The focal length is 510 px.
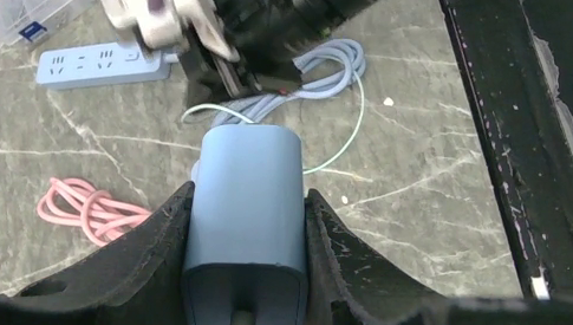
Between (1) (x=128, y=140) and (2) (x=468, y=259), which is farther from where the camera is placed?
(1) (x=128, y=140)

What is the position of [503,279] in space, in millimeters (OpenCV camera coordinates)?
(186, 99, 443)

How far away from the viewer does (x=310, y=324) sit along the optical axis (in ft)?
0.391

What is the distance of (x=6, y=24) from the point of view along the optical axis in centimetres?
63.8

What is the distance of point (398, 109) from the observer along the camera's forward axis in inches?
19.85

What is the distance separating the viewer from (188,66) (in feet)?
0.984

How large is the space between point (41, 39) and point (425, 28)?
490mm

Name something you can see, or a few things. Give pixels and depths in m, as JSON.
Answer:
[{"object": "blue plug", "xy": [252, 229], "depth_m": 0.109}]

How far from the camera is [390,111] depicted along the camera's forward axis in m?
0.506

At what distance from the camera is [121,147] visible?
23.13 inches

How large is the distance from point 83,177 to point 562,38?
52.6 centimetres

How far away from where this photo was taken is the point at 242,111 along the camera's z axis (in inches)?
21.07

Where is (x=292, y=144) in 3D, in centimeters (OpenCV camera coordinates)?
(0.1, -0.5, 13.0)

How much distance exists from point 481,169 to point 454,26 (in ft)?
0.490

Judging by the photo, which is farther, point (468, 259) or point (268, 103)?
point (268, 103)

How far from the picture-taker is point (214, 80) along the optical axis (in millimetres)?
311

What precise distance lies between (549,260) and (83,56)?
1.766ft

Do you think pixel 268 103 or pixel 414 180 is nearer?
pixel 414 180
